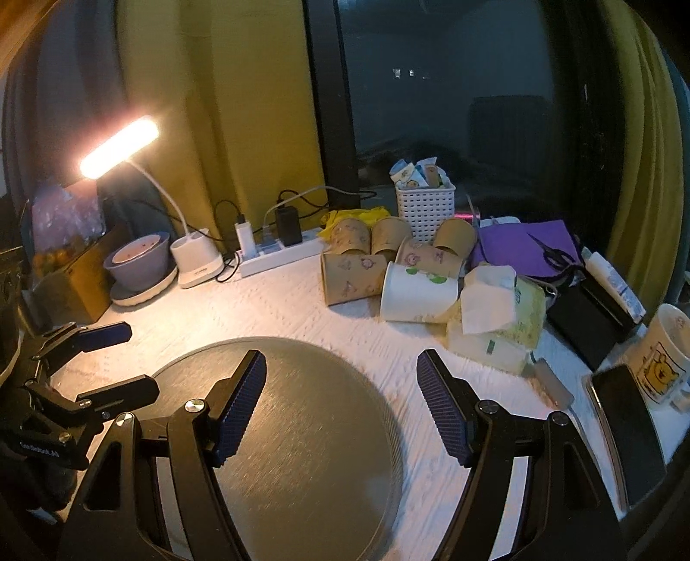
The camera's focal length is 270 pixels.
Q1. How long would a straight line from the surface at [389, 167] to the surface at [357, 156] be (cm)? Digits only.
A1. 8.3

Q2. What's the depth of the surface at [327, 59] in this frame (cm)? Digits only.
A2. 38.4

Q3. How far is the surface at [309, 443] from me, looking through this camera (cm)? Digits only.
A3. 19.5

